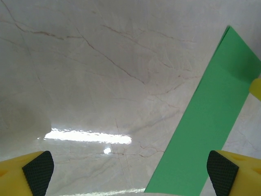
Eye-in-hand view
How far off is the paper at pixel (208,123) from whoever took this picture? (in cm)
19.2
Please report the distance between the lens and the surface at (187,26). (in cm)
13.8
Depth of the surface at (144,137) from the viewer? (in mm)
153
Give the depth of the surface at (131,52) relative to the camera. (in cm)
12.2
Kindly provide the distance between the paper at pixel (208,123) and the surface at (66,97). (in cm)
16.4
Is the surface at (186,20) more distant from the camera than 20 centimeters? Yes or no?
no
